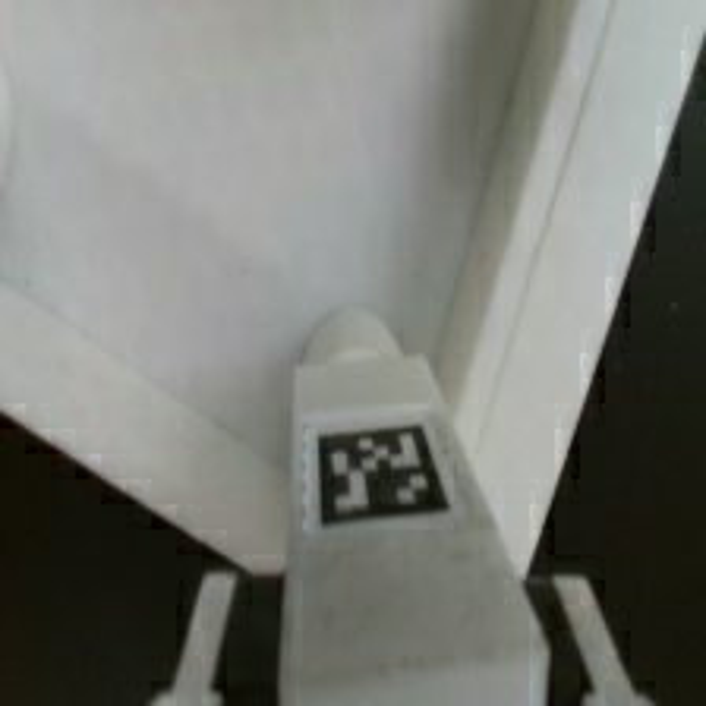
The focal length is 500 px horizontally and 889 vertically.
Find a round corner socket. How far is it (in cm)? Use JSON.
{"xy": [348, 335], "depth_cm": 13.9}
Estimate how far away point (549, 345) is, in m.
0.120
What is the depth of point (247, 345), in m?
0.145
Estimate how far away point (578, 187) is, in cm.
11.6
